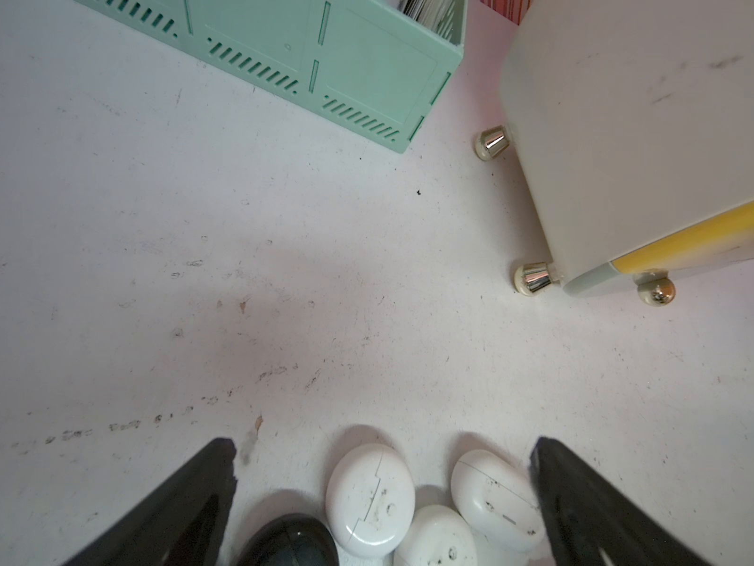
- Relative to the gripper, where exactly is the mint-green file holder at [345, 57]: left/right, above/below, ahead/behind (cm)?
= 2 to the left; 11 up; 18 forward
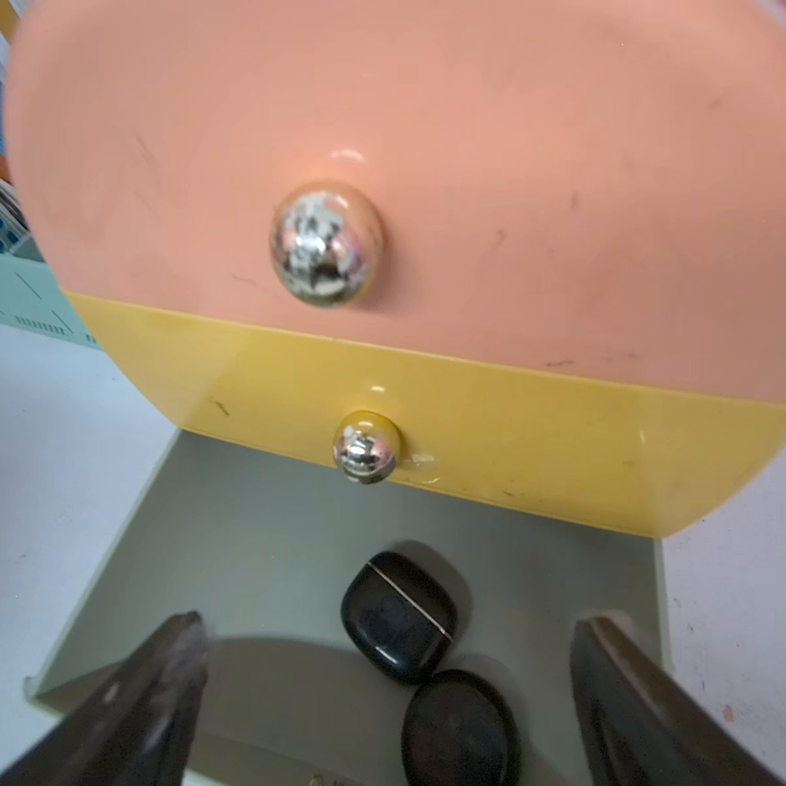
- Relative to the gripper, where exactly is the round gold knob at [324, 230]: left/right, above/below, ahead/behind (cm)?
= 1 to the left; 8 up; 3 forward
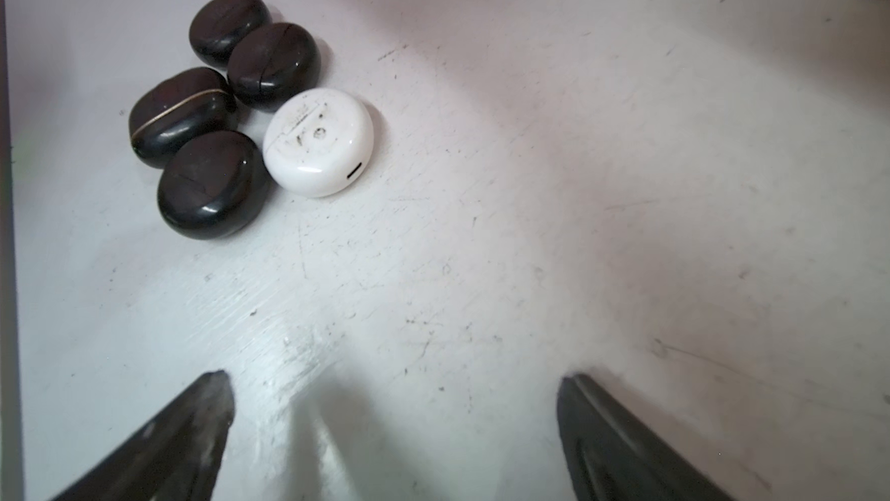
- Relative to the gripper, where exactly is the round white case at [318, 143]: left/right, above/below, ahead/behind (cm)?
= 3 to the left; 5 up; 7 forward
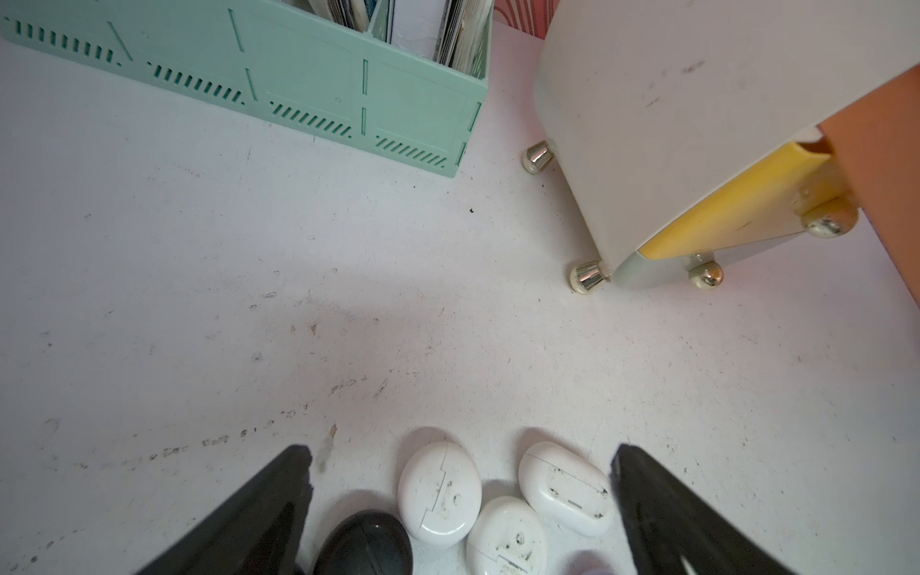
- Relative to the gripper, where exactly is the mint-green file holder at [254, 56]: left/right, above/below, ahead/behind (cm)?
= 14 to the left; 12 up; 19 forward
